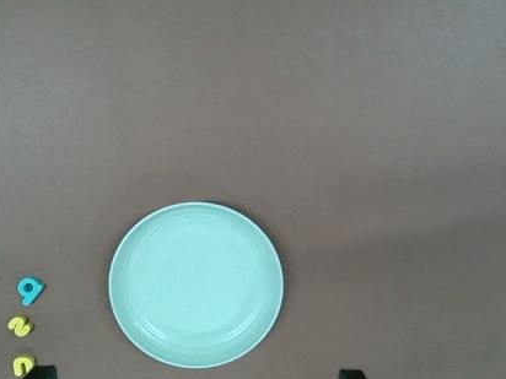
Q: Would a 10cm slot accommodate the green plate @ (195, 283) widthwise?
1: Yes
2: No
A: 2
Q: Can you tell how far the green plate @ (195, 283) is from the camera?
1: 56.2cm
2: 28.6cm
3: 14.6cm
A: 1
